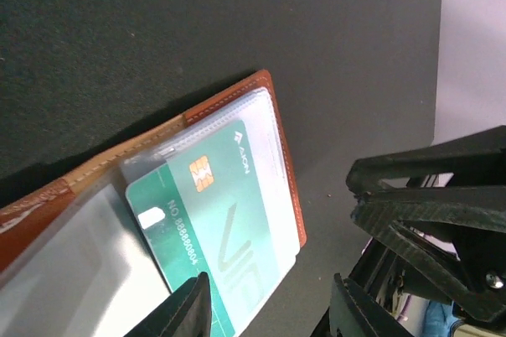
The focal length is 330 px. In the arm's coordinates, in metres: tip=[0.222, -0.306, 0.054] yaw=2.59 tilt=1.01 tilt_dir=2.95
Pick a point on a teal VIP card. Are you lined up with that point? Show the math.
Teal VIP card: at (198, 207)
Where the gripper would land if it went straight down: (184, 265)
Gap right in the image ≈ 0.007 m
Gap up in the image ≈ 0.019 m
Image right, in the arm's axes = (cos(yaw), sin(yaw)) = (cos(2.59), sin(2.59)) = (-0.852, 0.524)
Image up, in the arm's axes = (-sin(yaw), cos(yaw)) = (-0.524, -0.852)
Move = gap right * image right + gap up * image up = 0.007 * (-0.852, 0.524) + 0.019 * (-0.524, -0.852) = (-0.016, -0.013) m
Goal = tip + move = (0.222, -0.306) + (-0.016, -0.013) = (0.206, -0.319) m
Length of the move = sqrt((-0.016)^2 + (-0.013)^2) = 0.021 m
Lined up (within 0.02 m)? 0.021 >= 0.02, so no
